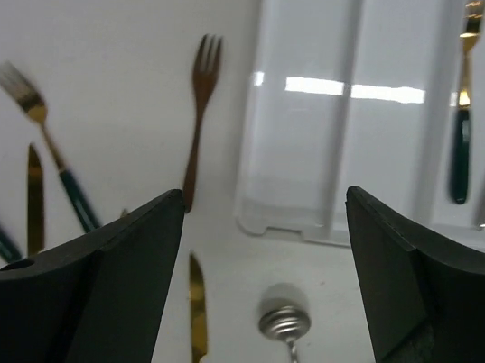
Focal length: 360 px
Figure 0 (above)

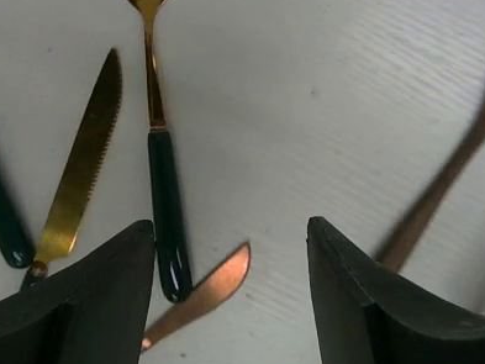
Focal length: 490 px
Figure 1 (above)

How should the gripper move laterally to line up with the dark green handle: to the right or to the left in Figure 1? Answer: left
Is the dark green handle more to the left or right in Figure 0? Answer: right
